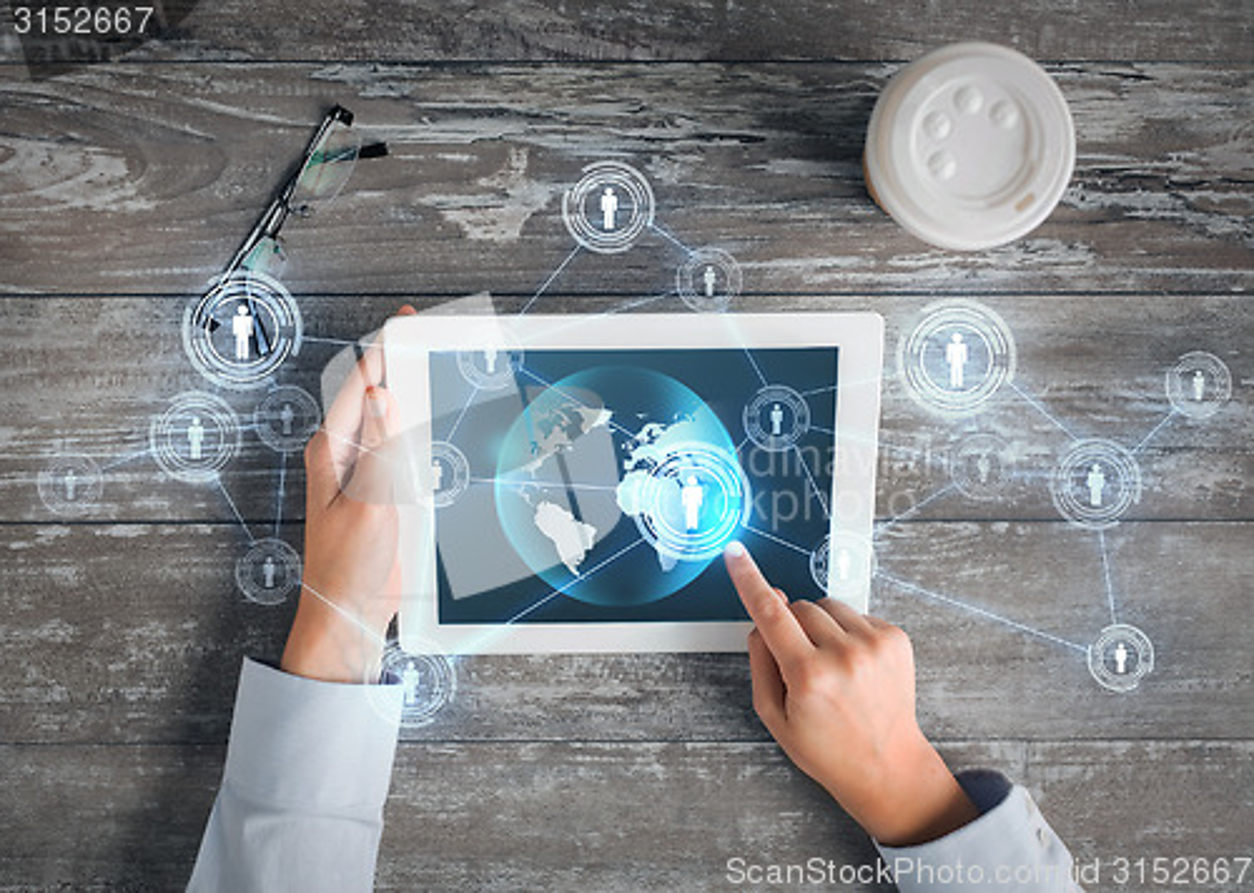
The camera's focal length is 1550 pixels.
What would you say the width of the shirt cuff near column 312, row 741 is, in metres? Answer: Around 0.079 metres across.
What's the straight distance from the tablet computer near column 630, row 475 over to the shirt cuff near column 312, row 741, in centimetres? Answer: That's roughly 19.9 centimetres.
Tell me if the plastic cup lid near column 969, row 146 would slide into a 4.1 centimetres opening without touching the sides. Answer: no
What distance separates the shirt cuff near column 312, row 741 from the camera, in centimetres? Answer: 73.9 centimetres, roughly.
